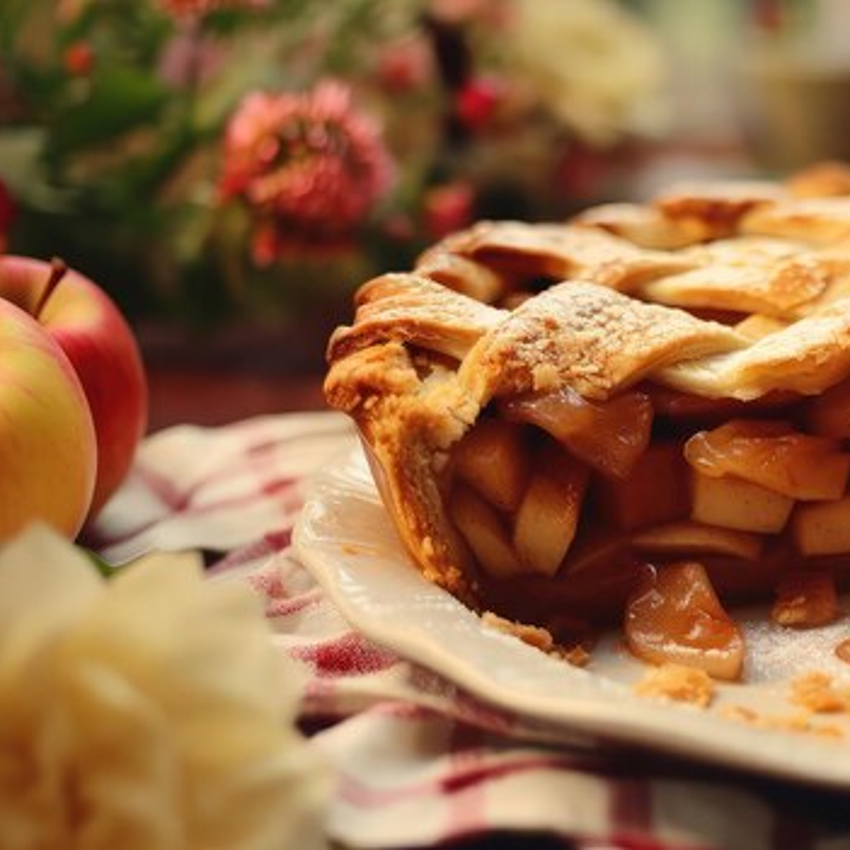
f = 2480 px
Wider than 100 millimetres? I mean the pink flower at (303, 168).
no
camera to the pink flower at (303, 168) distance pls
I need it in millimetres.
788 millimetres
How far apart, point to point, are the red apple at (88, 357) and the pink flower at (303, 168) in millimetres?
171 millimetres
